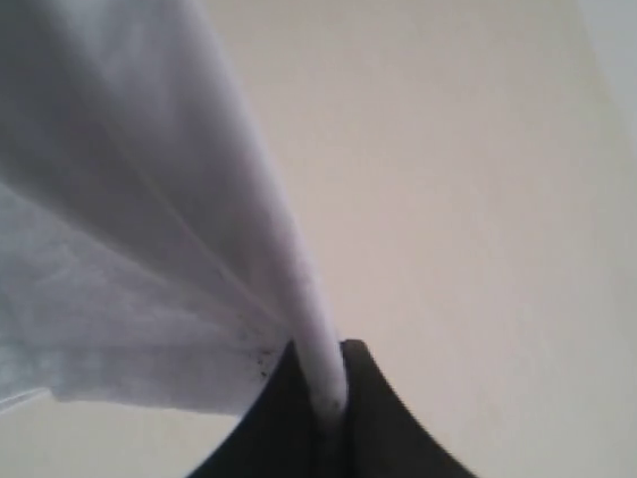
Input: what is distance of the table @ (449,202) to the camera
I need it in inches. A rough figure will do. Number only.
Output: 16
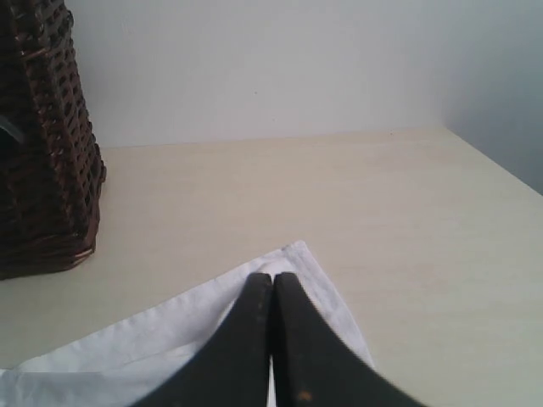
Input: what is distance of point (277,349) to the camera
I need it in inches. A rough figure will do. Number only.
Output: 4
